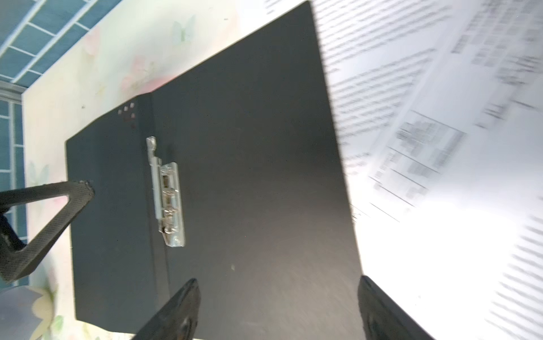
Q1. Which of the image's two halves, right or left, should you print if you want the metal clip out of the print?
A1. Right.

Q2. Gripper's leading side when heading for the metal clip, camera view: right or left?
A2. Left.

